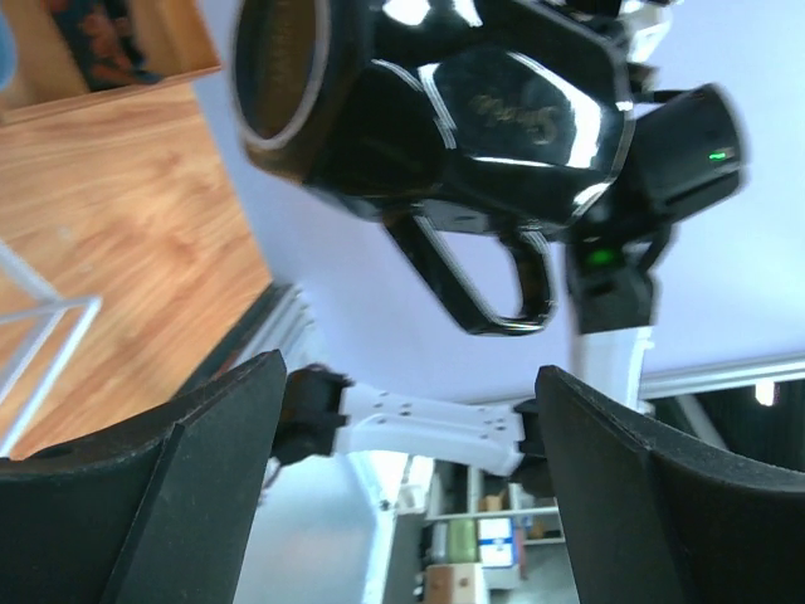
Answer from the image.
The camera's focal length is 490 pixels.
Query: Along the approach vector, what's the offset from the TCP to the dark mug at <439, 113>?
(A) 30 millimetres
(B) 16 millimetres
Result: (A)
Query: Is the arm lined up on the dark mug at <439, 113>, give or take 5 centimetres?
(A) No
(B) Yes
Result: (A)
